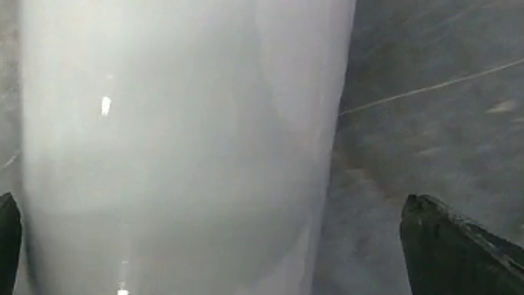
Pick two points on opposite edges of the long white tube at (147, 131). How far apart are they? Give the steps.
Physical size ≈ 6.2 cm
Edges: (23, 131), (333, 131)
Size in pixels = 333 - 23 = 310 px
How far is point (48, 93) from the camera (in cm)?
12.7
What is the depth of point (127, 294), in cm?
13.3
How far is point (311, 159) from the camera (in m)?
0.134
